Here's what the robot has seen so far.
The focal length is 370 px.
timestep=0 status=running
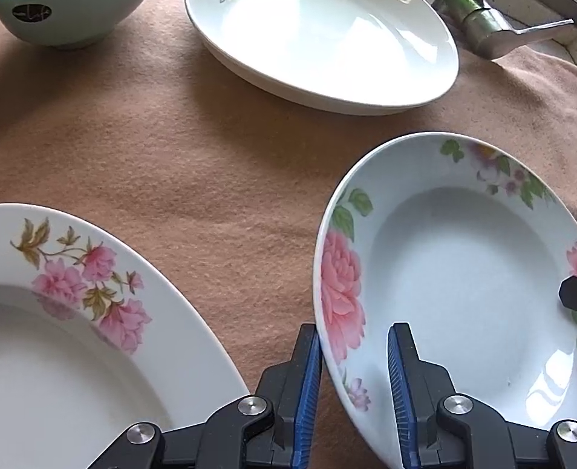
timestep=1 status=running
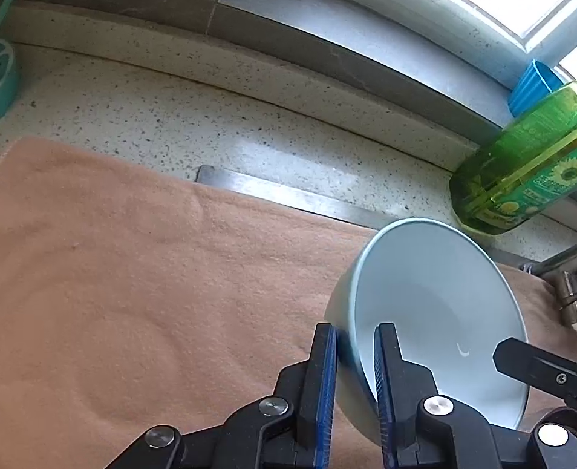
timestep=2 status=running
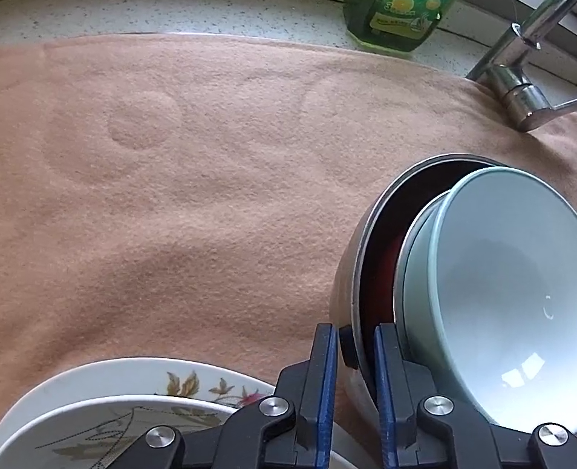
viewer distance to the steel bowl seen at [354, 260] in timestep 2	5.0 inches
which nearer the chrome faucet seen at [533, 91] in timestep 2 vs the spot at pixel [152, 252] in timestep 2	the spot at pixel [152, 252] in timestep 2
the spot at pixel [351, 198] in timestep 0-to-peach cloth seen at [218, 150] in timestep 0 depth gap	1.3 inches
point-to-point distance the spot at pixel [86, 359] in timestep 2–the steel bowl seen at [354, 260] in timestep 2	5.2 inches
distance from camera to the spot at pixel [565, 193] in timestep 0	9.4 inches
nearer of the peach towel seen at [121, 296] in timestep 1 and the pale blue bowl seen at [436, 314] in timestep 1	the pale blue bowl
